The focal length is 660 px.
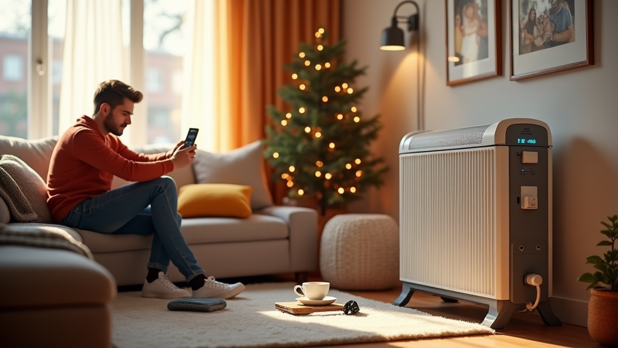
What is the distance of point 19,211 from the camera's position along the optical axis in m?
3.04

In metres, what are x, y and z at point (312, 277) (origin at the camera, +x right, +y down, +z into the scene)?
(0.02, 0.67, 4.32)

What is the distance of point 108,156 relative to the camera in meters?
3.13

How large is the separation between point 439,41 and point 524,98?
0.88m

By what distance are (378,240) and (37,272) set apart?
2.34 m

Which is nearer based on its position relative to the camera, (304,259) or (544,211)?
(544,211)

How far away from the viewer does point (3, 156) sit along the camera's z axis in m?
3.28

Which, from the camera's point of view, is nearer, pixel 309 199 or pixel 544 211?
pixel 544 211

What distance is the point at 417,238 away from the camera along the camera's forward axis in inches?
128

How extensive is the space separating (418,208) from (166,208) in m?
1.24

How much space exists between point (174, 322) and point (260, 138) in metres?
2.40

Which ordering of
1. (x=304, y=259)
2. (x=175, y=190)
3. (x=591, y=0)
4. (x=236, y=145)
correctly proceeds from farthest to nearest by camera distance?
(x=236, y=145)
(x=304, y=259)
(x=175, y=190)
(x=591, y=0)

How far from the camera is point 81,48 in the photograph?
14.4 ft

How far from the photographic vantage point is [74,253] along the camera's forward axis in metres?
2.04

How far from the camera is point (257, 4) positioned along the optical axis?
4.85 meters

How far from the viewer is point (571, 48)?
290 cm

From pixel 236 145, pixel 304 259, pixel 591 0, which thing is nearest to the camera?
pixel 591 0

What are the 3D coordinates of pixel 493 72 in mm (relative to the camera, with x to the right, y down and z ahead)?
(940, -519, 3383)

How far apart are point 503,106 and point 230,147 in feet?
6.93

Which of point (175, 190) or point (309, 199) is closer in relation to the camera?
point (175, 190)

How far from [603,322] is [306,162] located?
89.7 inches

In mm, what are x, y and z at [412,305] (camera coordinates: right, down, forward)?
(522, 662, 3346)

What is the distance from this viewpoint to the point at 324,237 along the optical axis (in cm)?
391
